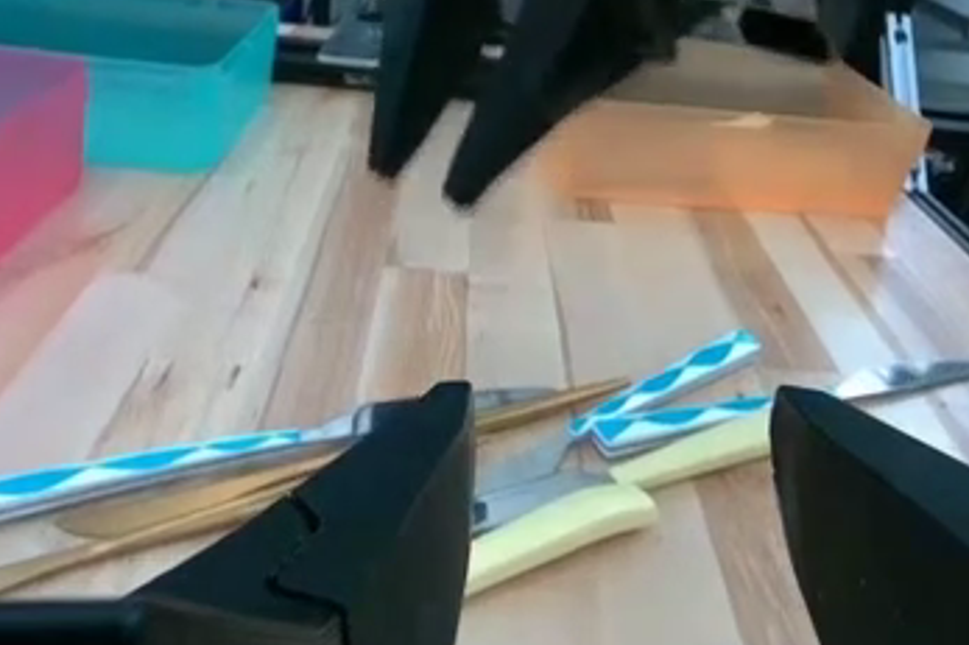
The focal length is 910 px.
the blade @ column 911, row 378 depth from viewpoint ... 17 inches
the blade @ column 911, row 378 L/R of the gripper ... right
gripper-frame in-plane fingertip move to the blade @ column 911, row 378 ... right by 6 inches; down by 5 inches
